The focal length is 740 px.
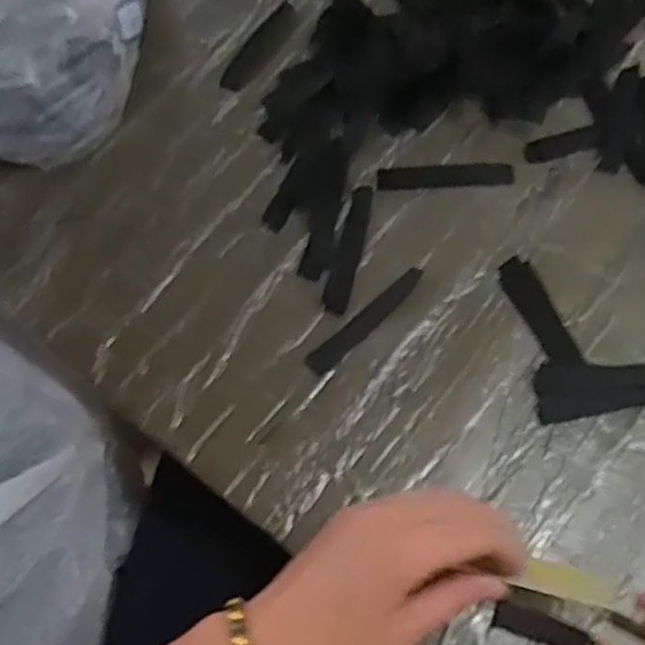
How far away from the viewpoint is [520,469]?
16.05 inches

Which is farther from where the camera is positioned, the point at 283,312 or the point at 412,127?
the point at 412,127

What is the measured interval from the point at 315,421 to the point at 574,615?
6.89 inches

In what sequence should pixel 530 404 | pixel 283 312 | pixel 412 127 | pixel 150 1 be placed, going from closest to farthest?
pixel 530 404 → pixel 283 312 → pixel 412 127 → pixel 150 1

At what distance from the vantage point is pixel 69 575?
1.471 ft

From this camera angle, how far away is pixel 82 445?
19.16 inches

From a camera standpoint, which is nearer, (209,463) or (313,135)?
(209,463)

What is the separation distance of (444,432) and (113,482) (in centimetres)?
26.4

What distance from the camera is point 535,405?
42.2 centimetres

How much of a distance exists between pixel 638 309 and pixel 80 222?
361mm

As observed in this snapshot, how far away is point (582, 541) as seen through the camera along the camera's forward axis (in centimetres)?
38.7

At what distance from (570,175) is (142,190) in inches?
11.33

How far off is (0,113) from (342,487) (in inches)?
12.69

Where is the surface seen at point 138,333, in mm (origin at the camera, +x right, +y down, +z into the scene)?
(-113, 7, 465)

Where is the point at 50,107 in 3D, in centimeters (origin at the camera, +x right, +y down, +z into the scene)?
(-17.8, -14.1, 50.6)

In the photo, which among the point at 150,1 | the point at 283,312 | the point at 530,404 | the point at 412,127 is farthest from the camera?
the point at 150,1

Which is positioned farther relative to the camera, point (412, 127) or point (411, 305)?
point (412, 127)

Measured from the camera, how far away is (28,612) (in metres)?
0.425

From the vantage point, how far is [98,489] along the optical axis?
0.486m

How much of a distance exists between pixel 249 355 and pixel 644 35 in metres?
0.366

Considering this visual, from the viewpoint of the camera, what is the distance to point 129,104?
0.535 metres

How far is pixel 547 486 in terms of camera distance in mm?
402

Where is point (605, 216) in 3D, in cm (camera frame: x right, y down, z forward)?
(18.6, -7.0, 47.3)
